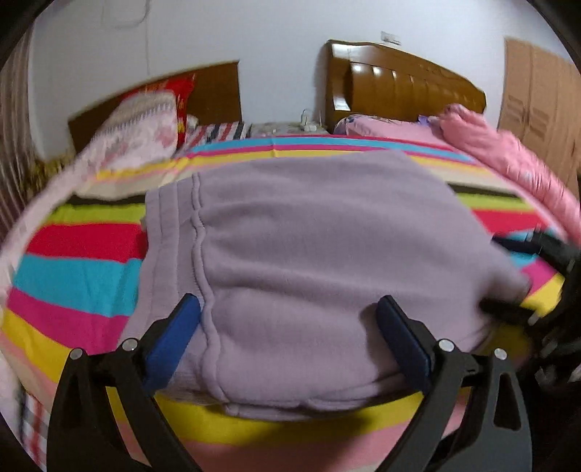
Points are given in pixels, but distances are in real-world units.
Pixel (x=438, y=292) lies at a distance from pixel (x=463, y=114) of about 148.0 centimetres.
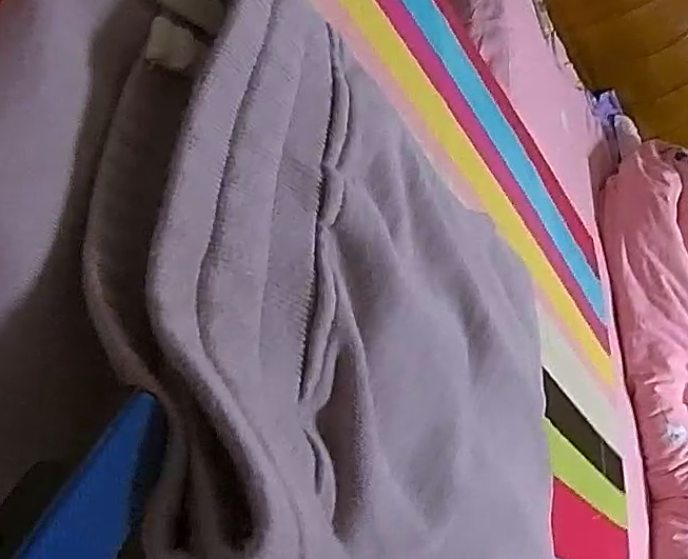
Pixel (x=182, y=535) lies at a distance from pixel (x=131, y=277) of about 5.3 centimetres.
